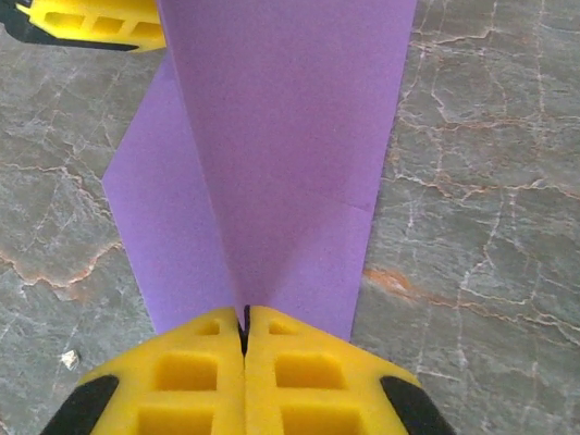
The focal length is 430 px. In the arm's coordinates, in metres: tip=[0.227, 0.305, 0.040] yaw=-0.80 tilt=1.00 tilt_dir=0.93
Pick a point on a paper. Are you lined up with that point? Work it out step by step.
Paper: at (245, 171)
Spot straight below the gripper: (272, 346)
Offset right in the picture ~ -0.004 m
Offset up in the picture ~ 0.049 m
Picture right, in the arm's axes = (cos(yaw), sin(yaw)) = (cos(-0.80), sin(-0.80)) = (0.697, -0.717)
Picture up, in the arm's axes = (-sin(yaw), cos(yaw)) = (0.717, 0.697)
Move = offset right * picture right + offset up * picture up = -0.004 * (0.697, -0.717) + 0.049 * (0.717, 0.697) = (0.032, 0.037) m
Target = tip + move = (0.227, 0.305) + (0.032, 0.037) = (0.259, 0.342) m
Distance to move = sqrt(0.032**2 + 0.037**2) = 0.049 m
Lined up (within 0.02 m)? 0.049 >= 0.02, so no
